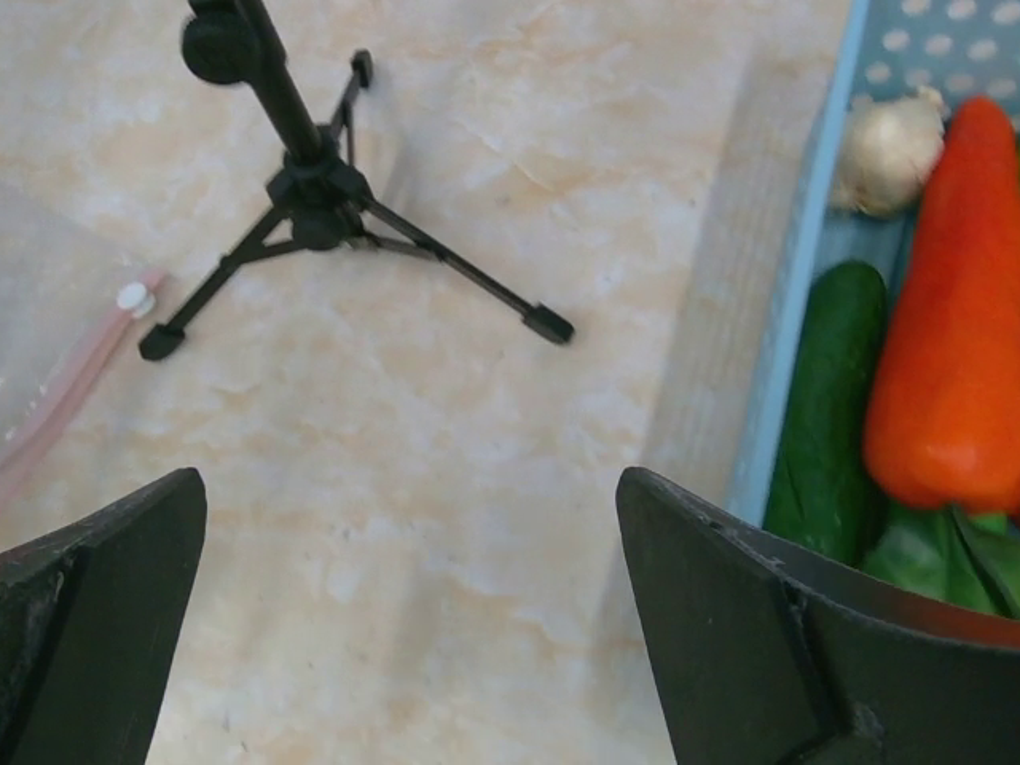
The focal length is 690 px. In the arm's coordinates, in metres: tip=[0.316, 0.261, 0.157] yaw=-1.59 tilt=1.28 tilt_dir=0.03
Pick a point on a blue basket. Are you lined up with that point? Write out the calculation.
Blue basket: at (942, 43)
Spot straight below the gripper: (480, 575)
Gap right in the picture: about 0.192 m
Gap up in the picture: about 0.186 m
Picture right, in the arm's axes = (cos(yaw), sin(yaw)) = (cos(-1.59), sin(-1.59)) = (-0.019, -1.000)
Picture up, in the arm's axes = (-sin(yaw), cos(yaw)) = (1.000, -0.019)
Move = gap right * picture right + gap up * picture up = 0.192 * (-0.019, -1.000) + 0.186 * (1.000, -0.019) = (0.182, -0.196) m
Goal = tip + move = (0.316, 0.261) + (0.182, -0.196) = (0.498, 0.065) m
Length of the move = sqrt(0.182^2 + (-0.196)^2) = 0.267 m
Lined up (within 0.02 m)? 0.267 >= 0.02, so no
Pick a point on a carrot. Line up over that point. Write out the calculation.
Carrot: at (952, 415)
Spot straight below the gripper: (480, 575)
Gap right in the picture: about 0.150 m
Gap up in the picture: about 0.033 m
Picture right, in the arm's axes = (cos(yaw), sin(yaw)) = (cos(-1.59), sin(-1.59)) = (-0.019, -1.000)
Picture up, in the arm's axes = (-sin(yaw), cos(yaw)) = (1.000, -0.019)
Move = gap right * picture right + gap up * picture up = 0.150 * (-0.019, -1.000) + 0.033 * (1.000, -0.019) = (0.030, -0.151) m
Goal = tip + move = (0.316, 0.261) + (0.030, -0.151) = (0.346, 0.110) m
Length of the move = sqrt(0.030^2 + (-0.151)^2) = 0.154 m
Lined up to begin with (within 0.02 m)? 0.154 >= 0.02, so no
